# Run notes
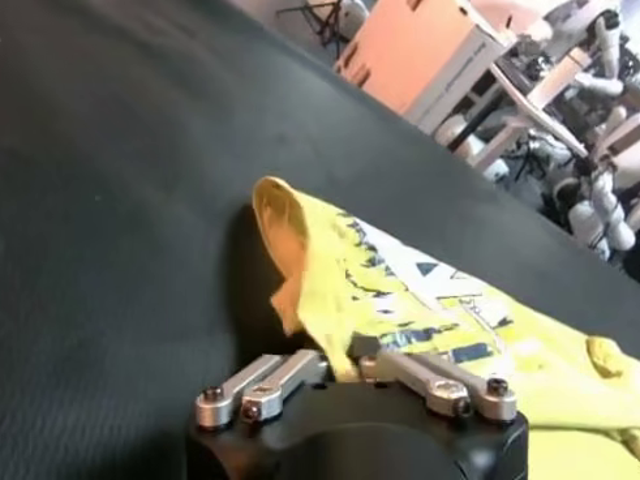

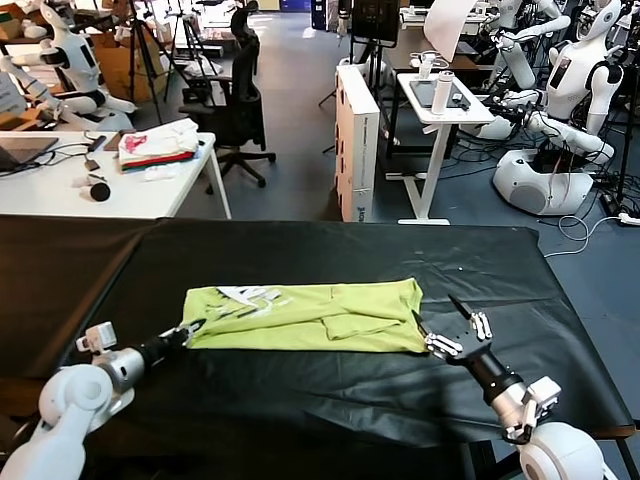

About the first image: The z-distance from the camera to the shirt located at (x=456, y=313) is 297 mm.
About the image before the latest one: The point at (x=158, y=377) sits 169 mm from the camera.
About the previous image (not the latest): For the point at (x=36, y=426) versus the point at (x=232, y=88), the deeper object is the point at (x=232, y=88).
